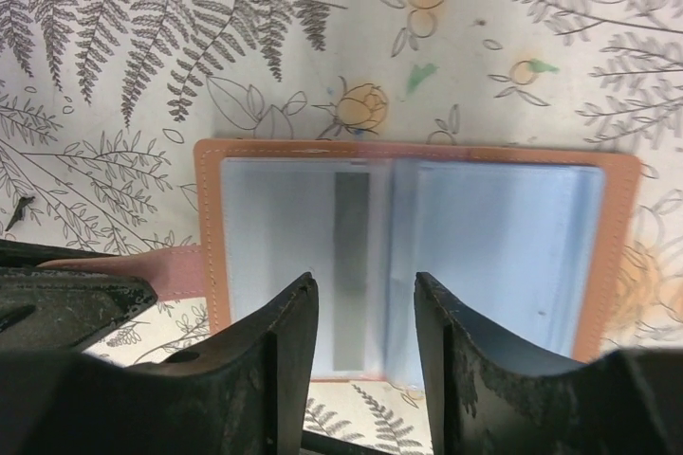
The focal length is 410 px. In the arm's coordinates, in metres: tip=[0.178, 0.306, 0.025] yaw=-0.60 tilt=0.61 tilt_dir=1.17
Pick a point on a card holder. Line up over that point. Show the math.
Card holder: at (362, 217)
Spot straight below the gripper: (372, 266)
Error right in the image ≈ -0.004 m
Error up in the image ≈ 0.020 m
Image right, in the arm's axes = (cos(yaw), sin(yaw)) = (cos(-0.60), sin(-0.60)) = (0.825, -0.565)
Image up, in the arm's axes = (-sin(yaw), cos(yaw)) = (0.565, 0.825)
Move = error right × image right + error up × image up = -0.004 × (0.825, -0.565) + 0.020 × (0.565, 0.825) = (0.008, 0.019) m
Goal = tip + move = (0.178, 0.306) + (0.008, 0.019) = (0.186, 0.325) m
Length of the move = √(0.008² + 0.019²) = 0.021 m
Lined up before the move (within 0.02 m)? 0.021 ≥ 0.02, so no
